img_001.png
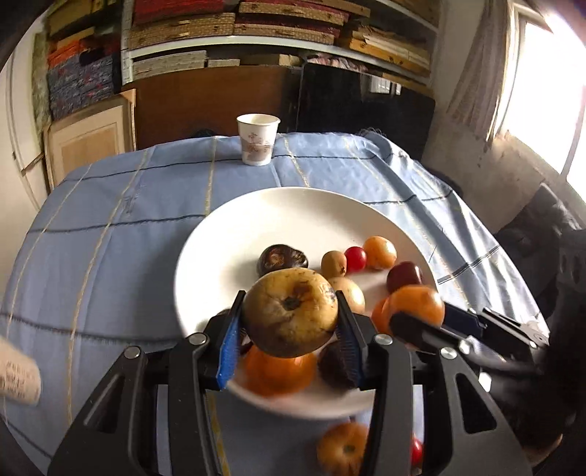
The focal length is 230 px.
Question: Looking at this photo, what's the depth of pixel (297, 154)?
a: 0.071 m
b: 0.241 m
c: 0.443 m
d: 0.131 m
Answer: c

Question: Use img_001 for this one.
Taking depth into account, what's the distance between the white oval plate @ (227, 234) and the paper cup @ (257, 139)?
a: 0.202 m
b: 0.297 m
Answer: a

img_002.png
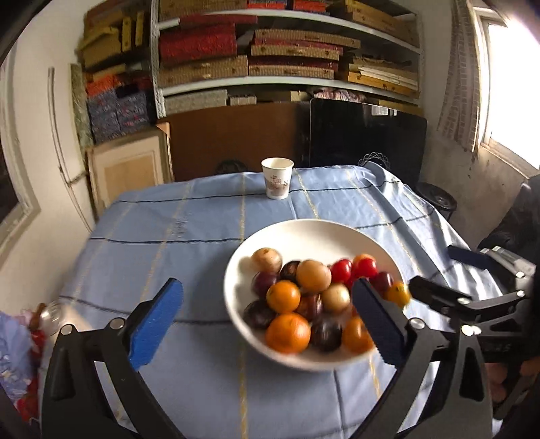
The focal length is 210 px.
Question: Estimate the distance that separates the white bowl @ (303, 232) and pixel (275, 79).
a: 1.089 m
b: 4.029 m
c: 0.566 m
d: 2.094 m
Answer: a

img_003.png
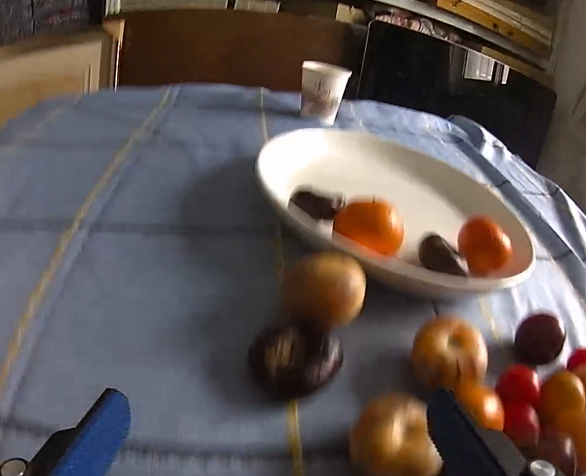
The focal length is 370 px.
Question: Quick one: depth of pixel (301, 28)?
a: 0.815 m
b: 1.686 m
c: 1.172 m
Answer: c

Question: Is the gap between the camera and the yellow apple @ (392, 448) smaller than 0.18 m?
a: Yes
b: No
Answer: a

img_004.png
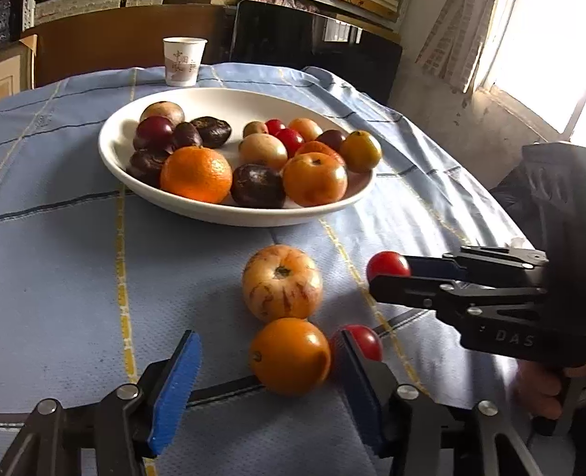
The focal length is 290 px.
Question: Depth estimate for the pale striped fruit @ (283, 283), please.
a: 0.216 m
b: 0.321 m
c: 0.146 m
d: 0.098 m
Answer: c

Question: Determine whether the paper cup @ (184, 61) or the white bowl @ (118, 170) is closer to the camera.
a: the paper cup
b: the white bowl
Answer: b

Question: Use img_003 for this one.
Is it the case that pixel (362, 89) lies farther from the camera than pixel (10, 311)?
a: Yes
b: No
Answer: a

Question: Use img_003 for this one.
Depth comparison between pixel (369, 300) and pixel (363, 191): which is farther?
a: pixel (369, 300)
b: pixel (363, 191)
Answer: b

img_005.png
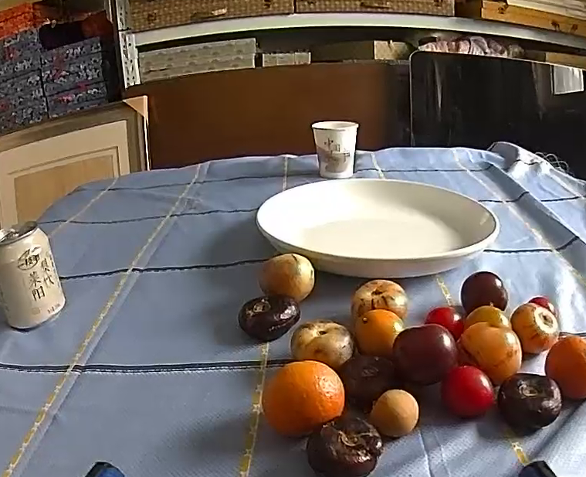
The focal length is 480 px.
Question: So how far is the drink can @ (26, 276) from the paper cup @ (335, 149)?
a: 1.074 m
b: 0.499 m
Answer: b

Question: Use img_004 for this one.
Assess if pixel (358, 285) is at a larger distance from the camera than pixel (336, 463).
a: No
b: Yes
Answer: b

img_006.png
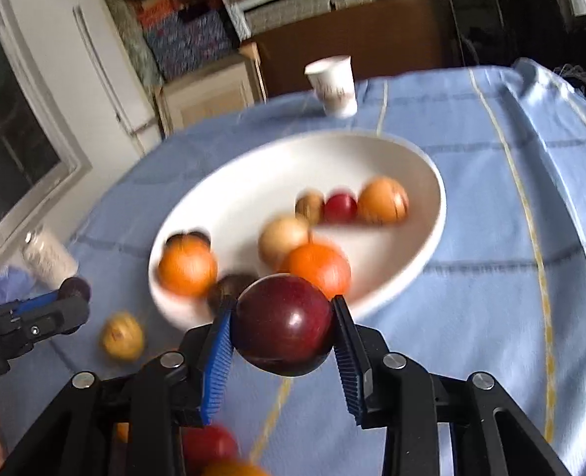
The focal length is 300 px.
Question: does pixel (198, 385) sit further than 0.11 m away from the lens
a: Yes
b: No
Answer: b

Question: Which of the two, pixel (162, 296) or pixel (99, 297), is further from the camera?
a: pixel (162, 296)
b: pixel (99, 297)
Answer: b

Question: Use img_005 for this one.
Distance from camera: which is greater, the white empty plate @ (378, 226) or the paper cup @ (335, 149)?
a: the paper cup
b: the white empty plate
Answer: a

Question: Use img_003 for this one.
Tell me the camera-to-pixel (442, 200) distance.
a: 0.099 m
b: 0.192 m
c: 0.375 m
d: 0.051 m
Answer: c

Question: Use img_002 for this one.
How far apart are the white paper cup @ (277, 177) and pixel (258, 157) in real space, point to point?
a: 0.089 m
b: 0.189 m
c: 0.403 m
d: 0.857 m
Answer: d

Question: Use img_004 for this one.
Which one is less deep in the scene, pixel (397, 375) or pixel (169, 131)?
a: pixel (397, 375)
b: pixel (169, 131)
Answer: a

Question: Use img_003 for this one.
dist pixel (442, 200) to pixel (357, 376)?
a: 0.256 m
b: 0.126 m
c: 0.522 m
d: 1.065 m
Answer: a

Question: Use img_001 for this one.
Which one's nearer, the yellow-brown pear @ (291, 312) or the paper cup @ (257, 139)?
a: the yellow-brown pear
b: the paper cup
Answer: a

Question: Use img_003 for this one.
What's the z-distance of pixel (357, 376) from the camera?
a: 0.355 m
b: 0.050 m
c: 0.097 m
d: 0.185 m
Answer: d

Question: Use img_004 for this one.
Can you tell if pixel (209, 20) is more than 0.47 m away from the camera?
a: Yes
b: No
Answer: a

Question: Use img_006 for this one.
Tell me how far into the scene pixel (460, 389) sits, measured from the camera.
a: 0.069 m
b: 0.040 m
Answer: a

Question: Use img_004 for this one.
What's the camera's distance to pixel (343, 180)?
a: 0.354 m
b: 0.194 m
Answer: b

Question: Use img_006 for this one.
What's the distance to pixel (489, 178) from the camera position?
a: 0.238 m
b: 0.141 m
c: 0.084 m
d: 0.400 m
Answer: a

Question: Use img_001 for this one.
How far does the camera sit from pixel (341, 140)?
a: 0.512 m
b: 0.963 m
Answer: a

